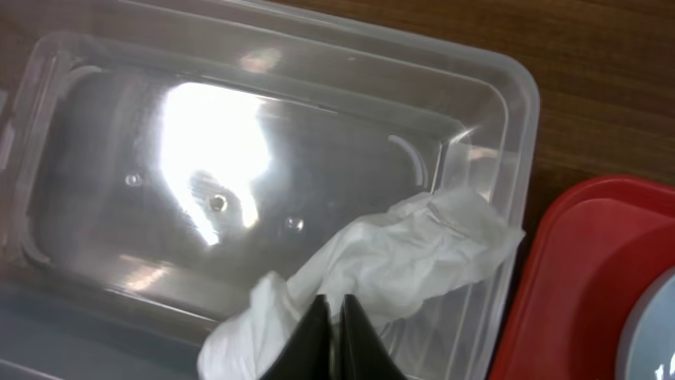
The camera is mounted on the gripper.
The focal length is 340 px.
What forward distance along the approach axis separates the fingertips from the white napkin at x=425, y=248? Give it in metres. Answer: 0.017
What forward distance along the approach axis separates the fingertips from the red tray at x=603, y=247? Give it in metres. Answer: 0.113
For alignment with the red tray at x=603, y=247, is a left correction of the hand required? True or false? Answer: false
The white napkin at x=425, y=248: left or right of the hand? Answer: right
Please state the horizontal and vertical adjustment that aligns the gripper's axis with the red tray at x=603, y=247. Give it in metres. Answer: right: 0.175, down: 0.058
